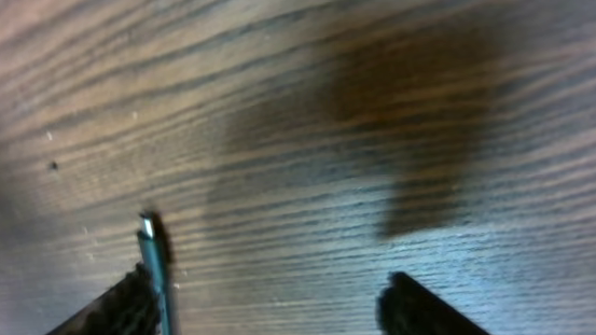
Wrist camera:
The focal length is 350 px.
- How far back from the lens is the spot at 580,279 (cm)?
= 10.4
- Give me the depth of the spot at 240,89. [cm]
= 10.3
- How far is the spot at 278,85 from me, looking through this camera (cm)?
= 10.0
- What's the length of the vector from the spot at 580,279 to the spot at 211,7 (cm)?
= 13.0
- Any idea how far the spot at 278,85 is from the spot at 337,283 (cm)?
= 7.1
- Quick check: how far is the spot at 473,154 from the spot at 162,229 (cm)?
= 10.9
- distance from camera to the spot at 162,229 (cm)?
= 13.2
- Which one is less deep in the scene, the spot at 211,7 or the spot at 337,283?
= spot at 211,7
